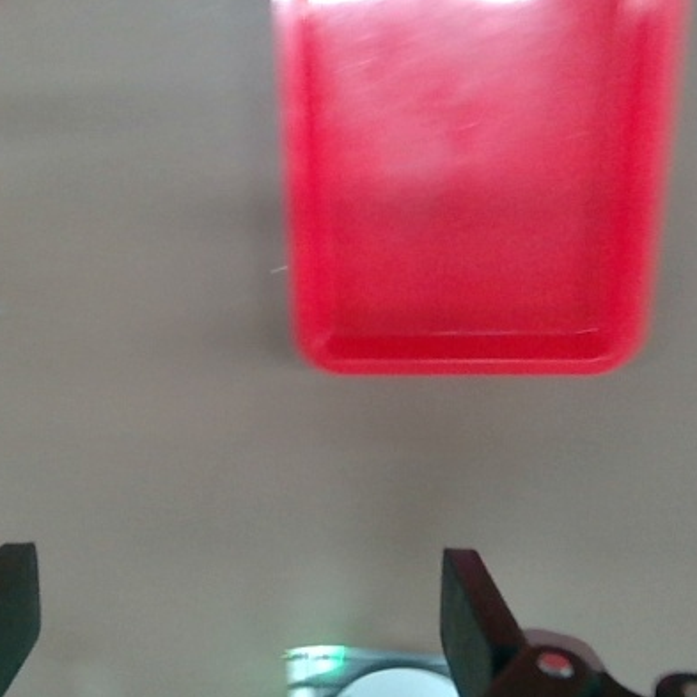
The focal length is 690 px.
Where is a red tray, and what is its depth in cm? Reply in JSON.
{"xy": [477, 54], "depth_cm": 48.8}
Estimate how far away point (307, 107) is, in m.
0.497
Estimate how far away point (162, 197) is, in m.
0.553
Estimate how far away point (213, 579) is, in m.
0.676
